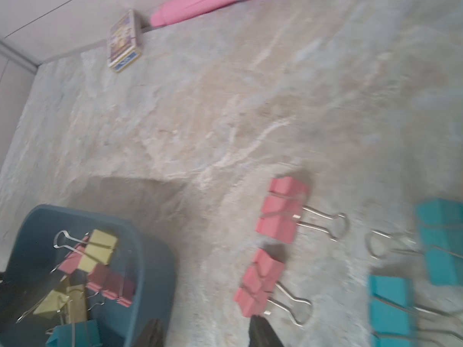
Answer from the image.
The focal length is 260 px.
is the gripper right of the teal binder clip near (75, 341)
Format: JSON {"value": true}
Given the gripper's current pointing direction, how far ahead of the fingertips is the teal binder clip near (75, 341)? (in inches) Format: JSON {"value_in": 4.6}
Seen from my wrist camera, is the teal binder clip near (75, 341) above or below my line, and how far? (in inches) Format: JSON Positive means down. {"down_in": 7.3}
